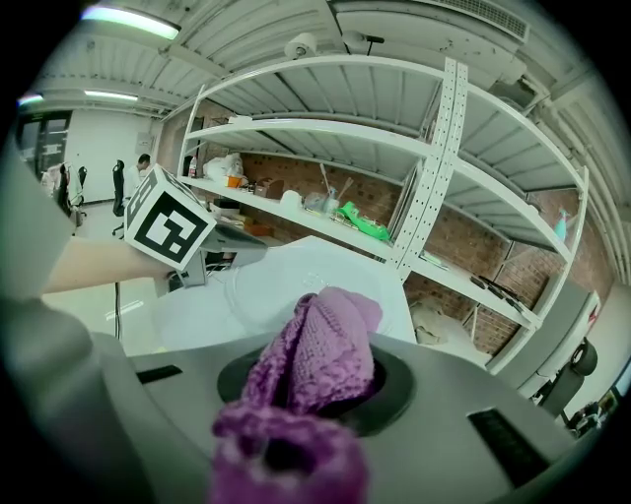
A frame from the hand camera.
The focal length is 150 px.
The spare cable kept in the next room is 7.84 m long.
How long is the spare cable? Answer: The spare cable is 7.84 m long.
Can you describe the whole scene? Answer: A purple knitted item sits at the front of the view, with a white surface just beyond it and a cube with a black-and-white marker to the left. Behind are white metal shelves holding assorted items against a brick wall. Farther back on the left, a person and some office chairs can be seen under ceiling lights.
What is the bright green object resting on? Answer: The bright green object is resting on a shelf of the white metal rack.
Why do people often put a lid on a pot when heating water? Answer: A lid keeps the heat in, so the water boils sooner.
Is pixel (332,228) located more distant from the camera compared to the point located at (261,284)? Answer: yep
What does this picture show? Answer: It is a fisheye view from a gripper holding a purple knitted item in a room with tall white metal shelves.
